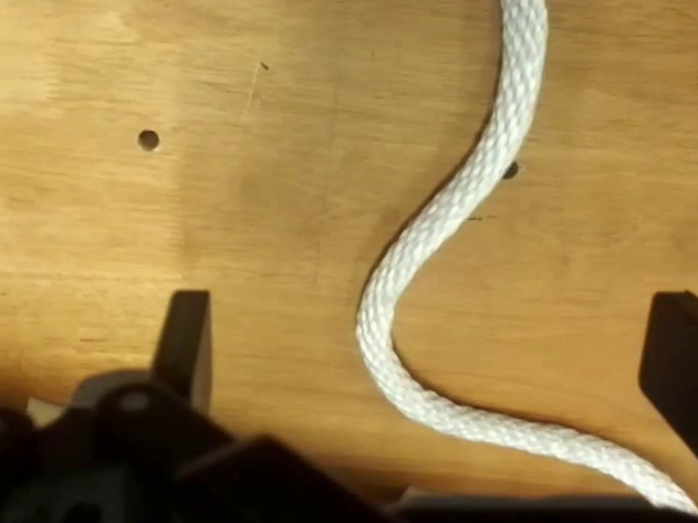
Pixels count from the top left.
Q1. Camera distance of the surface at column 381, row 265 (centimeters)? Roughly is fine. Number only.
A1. 38

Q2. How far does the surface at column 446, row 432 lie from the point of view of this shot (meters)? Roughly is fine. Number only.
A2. 0.42

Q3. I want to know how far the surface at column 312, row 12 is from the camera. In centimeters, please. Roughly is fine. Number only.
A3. 33

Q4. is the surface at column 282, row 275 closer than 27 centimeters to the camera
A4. no

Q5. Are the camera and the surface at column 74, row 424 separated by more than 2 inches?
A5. yes

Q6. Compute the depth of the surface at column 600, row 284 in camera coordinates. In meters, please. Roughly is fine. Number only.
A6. 0.39

